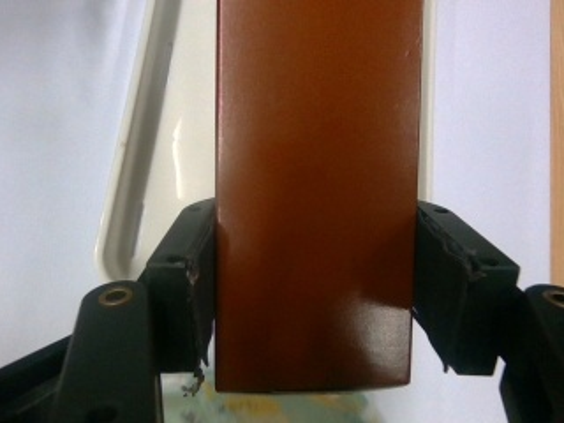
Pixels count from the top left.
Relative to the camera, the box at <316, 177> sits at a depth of 7.9 cm.
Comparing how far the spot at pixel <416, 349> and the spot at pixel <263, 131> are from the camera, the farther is the spot at pixel <416, 349>.
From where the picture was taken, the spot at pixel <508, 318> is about 6.9 cm away.
